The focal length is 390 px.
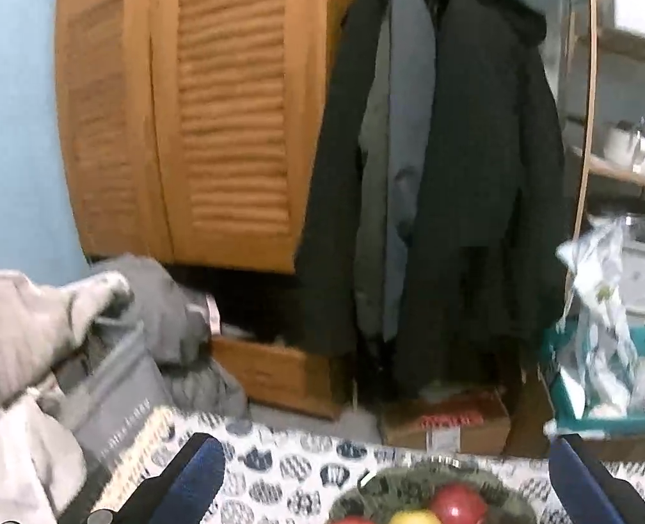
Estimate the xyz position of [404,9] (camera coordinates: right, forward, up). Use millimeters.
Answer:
(113, 542, 423)

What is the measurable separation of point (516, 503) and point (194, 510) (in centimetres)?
40.3

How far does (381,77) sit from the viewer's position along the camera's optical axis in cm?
57.8

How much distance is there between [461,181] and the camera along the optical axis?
0.542m

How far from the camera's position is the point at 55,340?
0.512 metres

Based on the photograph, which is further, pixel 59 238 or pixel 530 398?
pixel 59 238

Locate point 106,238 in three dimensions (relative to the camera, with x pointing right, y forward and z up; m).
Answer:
(-0.595, 0.965, 0.083)

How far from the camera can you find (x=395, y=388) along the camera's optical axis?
2.985ft

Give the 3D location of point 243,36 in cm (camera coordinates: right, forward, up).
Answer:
(-15.9, 63.5, 41.9)

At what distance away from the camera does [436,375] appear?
25.49 inches

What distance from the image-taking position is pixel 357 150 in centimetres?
60.7

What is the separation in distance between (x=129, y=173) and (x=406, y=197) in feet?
2.142

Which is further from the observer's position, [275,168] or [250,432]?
[275,168]

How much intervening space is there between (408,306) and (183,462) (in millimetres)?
555

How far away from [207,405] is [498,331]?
66.7cm

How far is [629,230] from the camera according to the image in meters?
0.738

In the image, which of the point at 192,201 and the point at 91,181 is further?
the point at 91,181

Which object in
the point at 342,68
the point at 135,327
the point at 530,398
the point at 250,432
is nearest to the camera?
the point at 250,432

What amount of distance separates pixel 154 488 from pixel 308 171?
26.00 inches

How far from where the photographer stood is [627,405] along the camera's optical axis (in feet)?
1.692

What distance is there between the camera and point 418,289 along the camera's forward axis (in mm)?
593

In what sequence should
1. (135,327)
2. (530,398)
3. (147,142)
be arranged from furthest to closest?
(147,142) > (530,398) > (135,327)

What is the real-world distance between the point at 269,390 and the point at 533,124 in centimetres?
85.1
